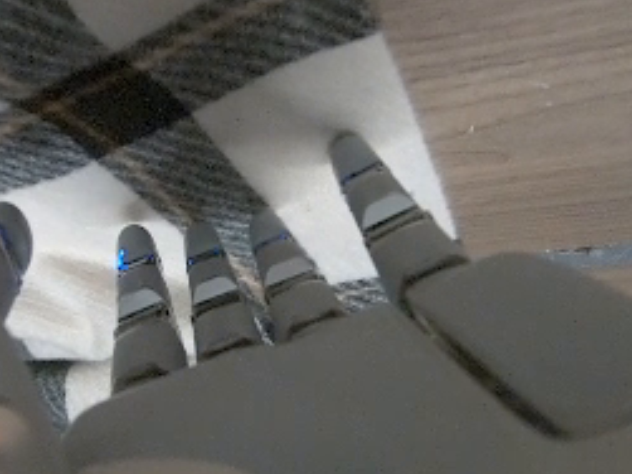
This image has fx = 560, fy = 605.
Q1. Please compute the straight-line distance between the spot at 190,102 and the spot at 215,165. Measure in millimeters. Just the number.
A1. 29

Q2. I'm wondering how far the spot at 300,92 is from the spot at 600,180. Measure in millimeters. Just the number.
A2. 125

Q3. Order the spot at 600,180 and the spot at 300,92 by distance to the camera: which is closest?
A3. spot at 300,92

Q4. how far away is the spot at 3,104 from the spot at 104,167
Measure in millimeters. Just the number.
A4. 40

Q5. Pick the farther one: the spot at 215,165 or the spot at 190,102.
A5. spot at 215,165

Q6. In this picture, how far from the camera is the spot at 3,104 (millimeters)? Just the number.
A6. 153

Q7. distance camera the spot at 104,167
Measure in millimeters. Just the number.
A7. 183

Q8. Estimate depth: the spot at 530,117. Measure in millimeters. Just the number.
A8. 203

